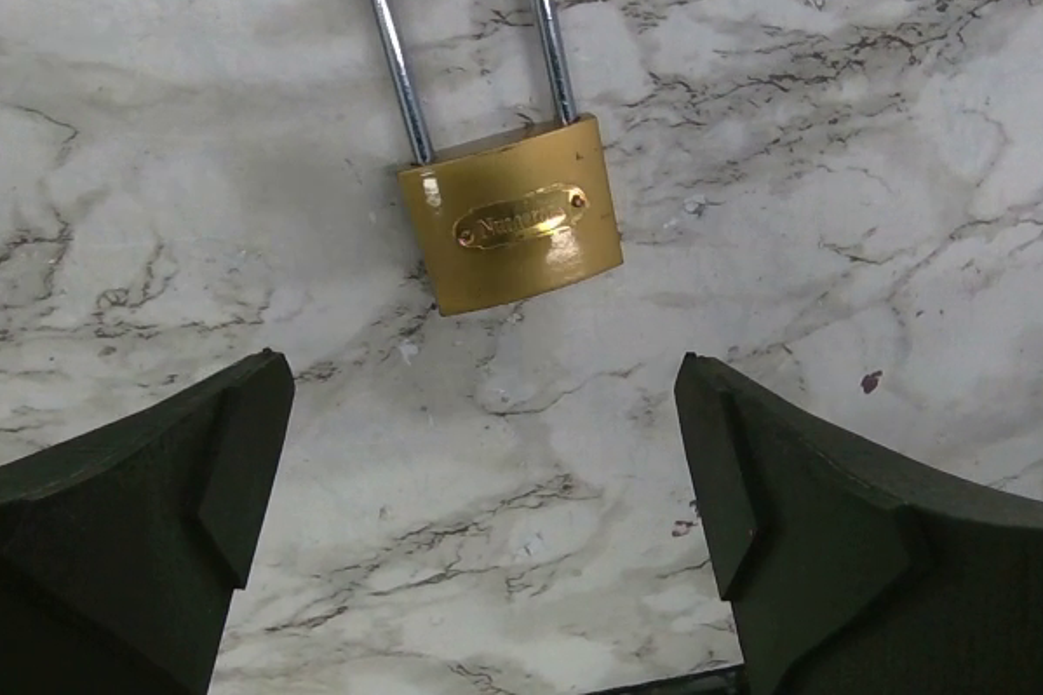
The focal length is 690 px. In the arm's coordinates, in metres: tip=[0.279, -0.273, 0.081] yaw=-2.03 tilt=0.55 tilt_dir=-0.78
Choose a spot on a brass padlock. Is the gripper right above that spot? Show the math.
Brass padlock: at (511, 208)
Spot straight below the gripper: (457, 291)
Gap right in the picture ~ 0.016 m
Gap up in the picture ~ 0.025 m
Picture right, in the arm's axes = (cos(yaw), sin(yaw)) = (cos(-2.03), sin(-2.03)) = (-0.443, -0.896)
Picture up, in the arm's axes = (-sin(yaw), cos(yaw)) = (0.896, -0.443)
Move = gap right * picture right + gap up * picture up = 0.016 * (-0.443, -0.896) + 0.025 * (0.896, -0.443) = (0.015, -0.025) m
Goal = tip + move = (0.279, -0.273) + (0.015, -0.025) = (0.294, -0.298) m
Length of the move = sqrt(0.015**2 + (-0.025)**2) = 0.029 m
Lined up (within 0.02 m)? 0.029 >= 0.02, so no
